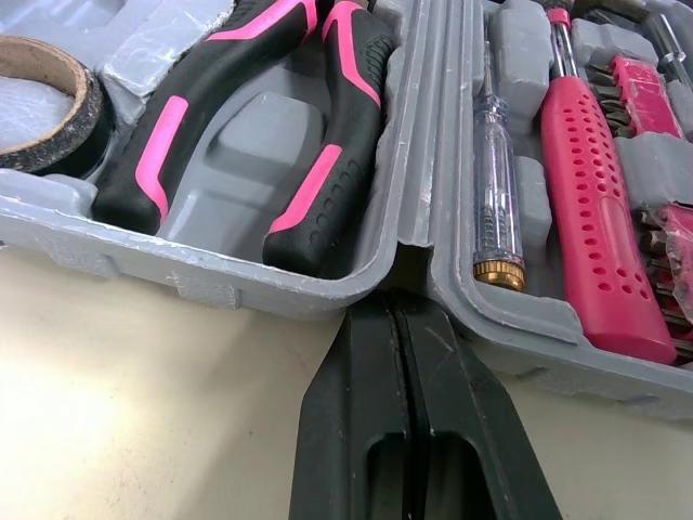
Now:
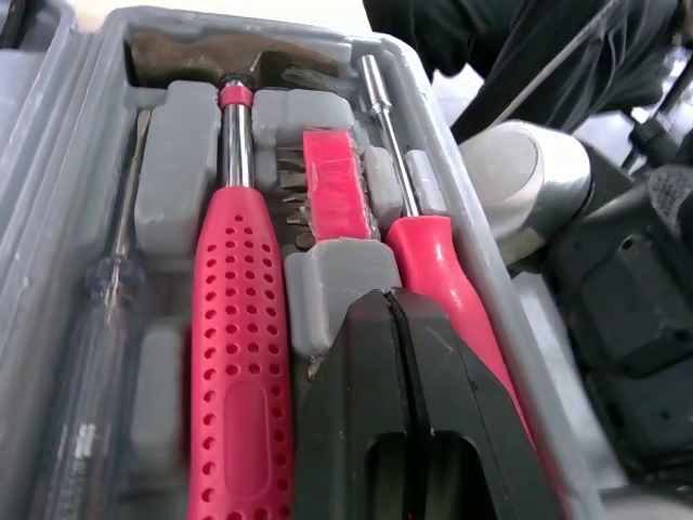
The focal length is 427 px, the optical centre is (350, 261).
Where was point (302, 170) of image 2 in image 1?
[614, 84]
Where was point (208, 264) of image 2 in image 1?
[567, 120]
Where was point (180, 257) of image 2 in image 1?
[531, 115]
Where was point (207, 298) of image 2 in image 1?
[571, 140]
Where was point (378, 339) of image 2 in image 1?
on the gripper
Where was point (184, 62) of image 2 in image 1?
out of view
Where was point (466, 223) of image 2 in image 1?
out of view
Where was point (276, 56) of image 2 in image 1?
out of view
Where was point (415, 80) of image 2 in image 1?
out of view
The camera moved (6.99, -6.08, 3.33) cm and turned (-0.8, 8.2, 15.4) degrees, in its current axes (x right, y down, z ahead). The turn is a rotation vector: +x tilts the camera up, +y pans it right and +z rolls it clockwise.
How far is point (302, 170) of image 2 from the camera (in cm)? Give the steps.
In image 1: (614, 84)
Lens distortion: small
With the camera's turn undone = (614, 84) rotated by (0.8, -8.2, -15.4) degrees = (486, 36)
Disparity in x = 486 - 302 = 184 px
Pixels from centre = 486 - 350 = 136 px
Depth = (focal length * move right - pixels from centre * move ahead) / disparity = (427 * 6.99 - 136 * 3.33) / 184 = (2984.73 - 452.88) / 184 = 2531.85 / 184 = 13.8 cm
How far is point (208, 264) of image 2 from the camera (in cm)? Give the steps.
In image 1: (567, 120)
Lens distortion: small
With the camera's turn undone = (567, 120) rotated by (0.8, -8.2, -15.4) degrees = (454, 79)
Disparity in x = 454 - 208 = 246 px
Pixels from centre = 454 - 350 = 104 px
Depth = (focal length * move right - pixels from centre * move ahead) / disparity = (427 * 6.99 - 104 * 3.33) / 246 = (2984.73 - 346.32) / 246 = 2638.41 / 246 = 10.7 cm
